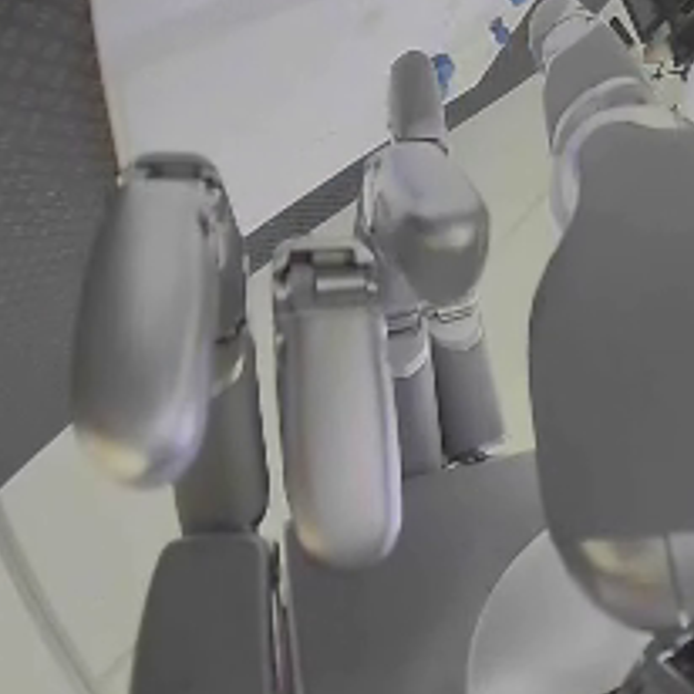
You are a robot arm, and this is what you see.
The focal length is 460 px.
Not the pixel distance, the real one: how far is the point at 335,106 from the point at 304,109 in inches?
1.2 in
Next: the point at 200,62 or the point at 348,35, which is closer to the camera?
the point at 200,62
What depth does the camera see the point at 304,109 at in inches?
10.6 in
